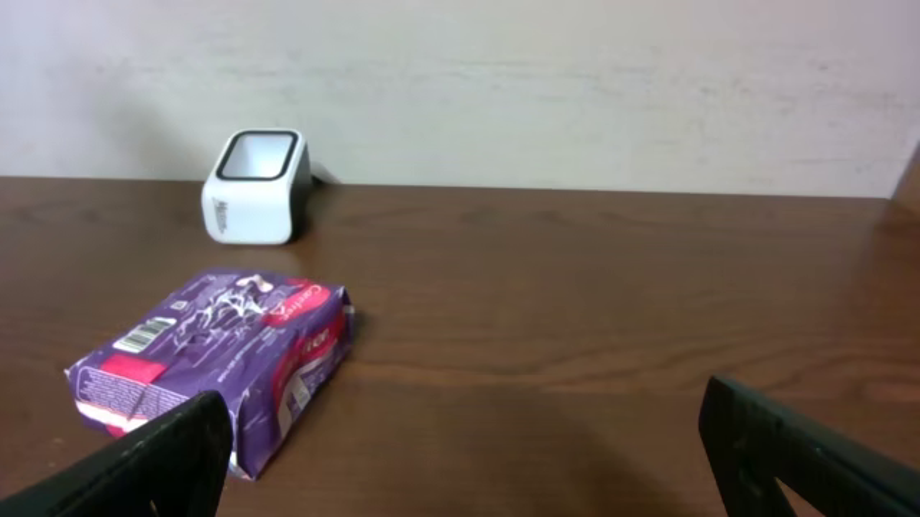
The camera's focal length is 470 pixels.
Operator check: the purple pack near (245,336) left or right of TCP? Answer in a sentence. With the gripper as reference, the purple pack near (245,336) sits to the left.
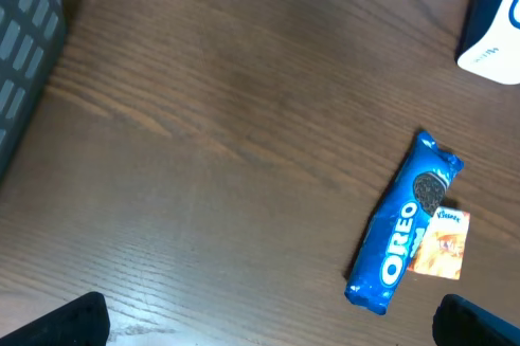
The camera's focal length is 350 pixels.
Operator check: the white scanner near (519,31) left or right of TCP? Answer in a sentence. With the gripper as reference, the white scanner near (519,31) sits to the right.
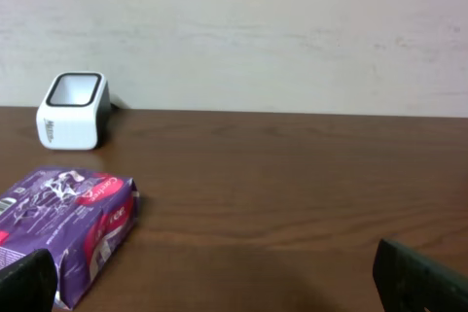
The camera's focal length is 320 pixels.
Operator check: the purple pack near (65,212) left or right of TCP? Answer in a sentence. With the gripper as reference, the purple pack near (65,212) sits to the left.
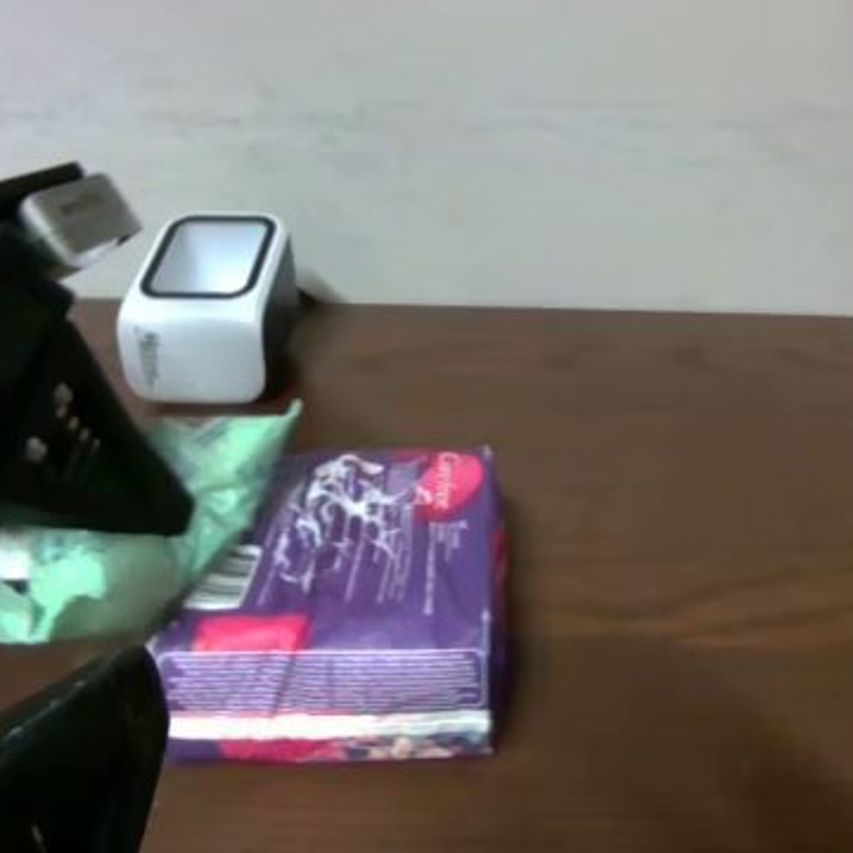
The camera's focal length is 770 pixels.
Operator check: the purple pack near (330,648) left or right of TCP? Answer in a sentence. With the gripper as reference, the purple pack near (330,648) sits to the left.
